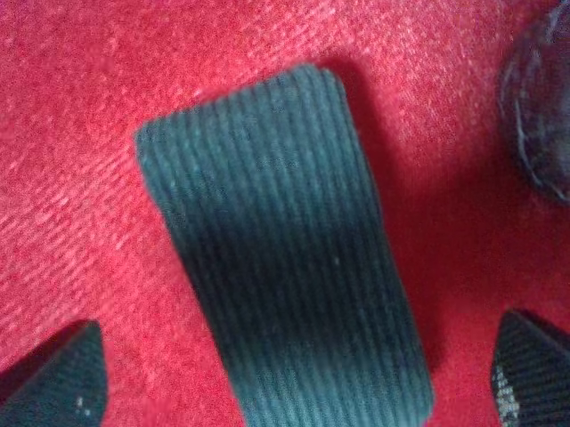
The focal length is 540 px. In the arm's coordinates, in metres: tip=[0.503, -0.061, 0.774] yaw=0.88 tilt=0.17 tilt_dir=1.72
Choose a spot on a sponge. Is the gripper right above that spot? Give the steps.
Sponge: at (285, 250)
Spot straight below the gripper: (294, 312)
Gap right in the picture ≈ -0.003 m
Gap up in the picture ≈ 0.017 m
Picture right, in the arm's axes = (cos(yaw), sin(yaw)) = (cos(0.88), sin(0.88)) = (0.637, 0.771)
Picture up, in the arm's axes = (-sin(yaw), cos(yaw)) = (-0.771, 0.637)
Move = gap right * picture right + gap up * picture up = -0.003 * (0.637, 0.771) + 0.017 * (-0.771, 0.637) = (-0.015, 0.009) m
Goal = tip + move = (0.503, -0.061) + (-0.015, 0.009) = (0.488, -0.052) m
Distance to move = sqrt((-0.015)^2 + 0.009^2) = 0.017 m
Lined up (within 0.02 m)? 0.017 < 0.02, so yes
